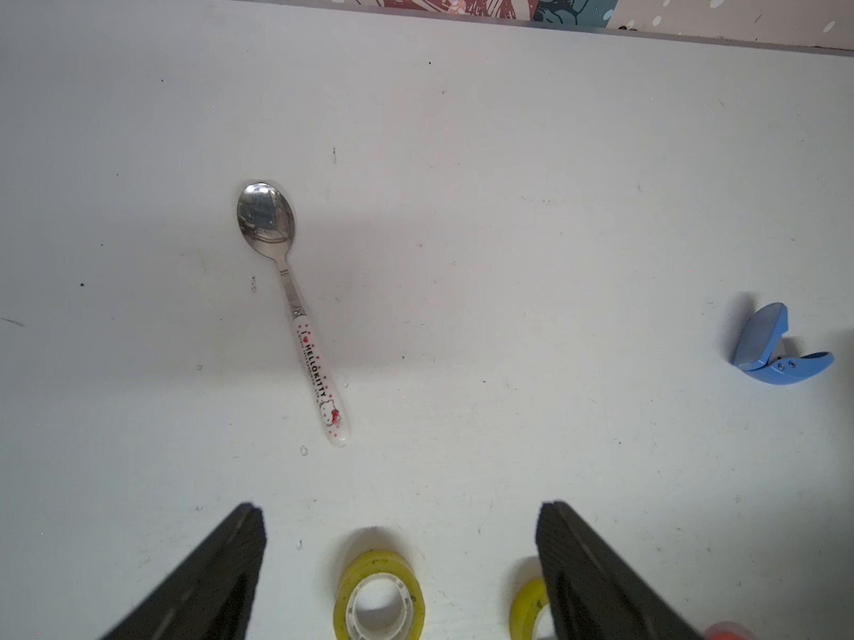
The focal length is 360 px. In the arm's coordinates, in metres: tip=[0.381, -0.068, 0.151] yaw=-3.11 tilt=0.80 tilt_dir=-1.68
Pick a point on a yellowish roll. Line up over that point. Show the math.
Yellowish roll: at (379, 565)
Spot straight below the gripper: (373, 473)
Gap right in the picture ~ 0.004 m
Gap up in the picture ~ -0.043 m
Picture right, in the arm's axes = (cos(yaw), sin(yaw)) = (cos(-3.11), sin(-3.11)) = (-1.000, -0.032)
Picture up, in the arm's axes = (-sin(yaw), cos(yaw)) = (0.032, -1.000)
Move = gap right * picture right + gap up * picture up = 0.004 * (-1.000, -0.032) + (-0.043) * (0.032, -1.000) = (-0.005, 0.043) m
New position = tip + move = (0.381, -0.068) + (-0.005, 0.043) = (0.376, -0.025) m
Distance to move = sqrt((-0.005)**2 + 0.043**2) = 0.043 m
Already lined up (within 0.02 m)? 0.043 >= 0.02, so no
